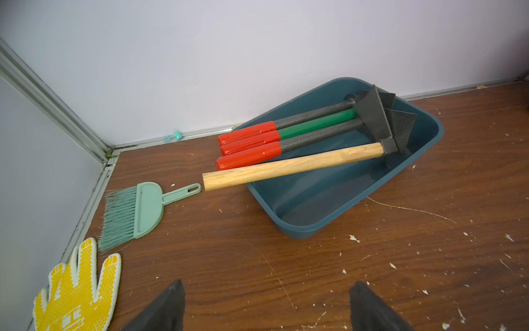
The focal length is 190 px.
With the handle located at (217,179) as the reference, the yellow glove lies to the left in the picture.
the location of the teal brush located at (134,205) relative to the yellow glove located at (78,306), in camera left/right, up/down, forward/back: 2 cm right, 13 cm up and 10 cm forward
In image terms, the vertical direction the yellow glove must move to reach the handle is up.
